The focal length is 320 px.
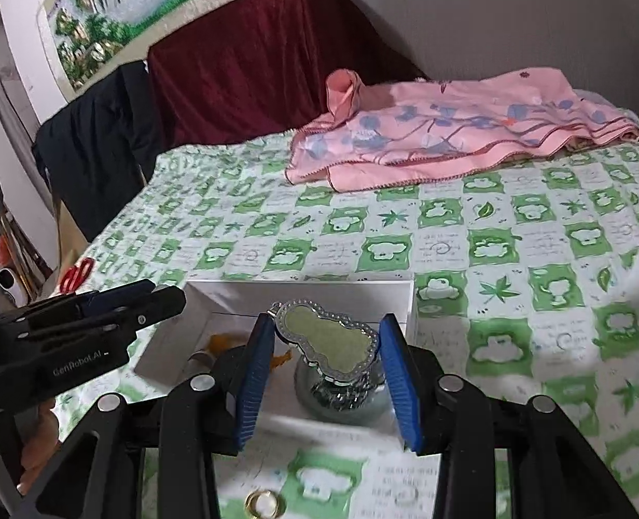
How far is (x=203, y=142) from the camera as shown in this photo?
0.645 meters

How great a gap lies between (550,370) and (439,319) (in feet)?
0.289

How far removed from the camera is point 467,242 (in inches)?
9.87

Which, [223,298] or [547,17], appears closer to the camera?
[223,298]

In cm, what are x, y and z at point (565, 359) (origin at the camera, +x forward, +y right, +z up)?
(15.1, 15.6, -6.6)

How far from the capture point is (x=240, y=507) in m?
0.149

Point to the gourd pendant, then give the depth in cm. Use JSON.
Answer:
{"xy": [326, 338], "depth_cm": 12.3}

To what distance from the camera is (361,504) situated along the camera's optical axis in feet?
0.450

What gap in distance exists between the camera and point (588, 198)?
0.233 metres

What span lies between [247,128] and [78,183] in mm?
637

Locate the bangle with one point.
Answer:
[344,398]

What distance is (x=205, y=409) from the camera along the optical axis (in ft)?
0.234

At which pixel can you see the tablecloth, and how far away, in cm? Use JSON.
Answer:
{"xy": [510, 356], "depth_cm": 17.0}

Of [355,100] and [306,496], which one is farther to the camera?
[355,100]

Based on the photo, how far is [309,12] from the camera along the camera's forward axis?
0.398 metres

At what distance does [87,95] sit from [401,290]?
3.332 feet

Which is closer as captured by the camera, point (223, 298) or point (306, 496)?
point (306, 496)

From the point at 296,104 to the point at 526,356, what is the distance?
0.516 m

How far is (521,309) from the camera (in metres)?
0.190

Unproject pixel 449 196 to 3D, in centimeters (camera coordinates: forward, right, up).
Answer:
(30.0, 13.2, 6.3)
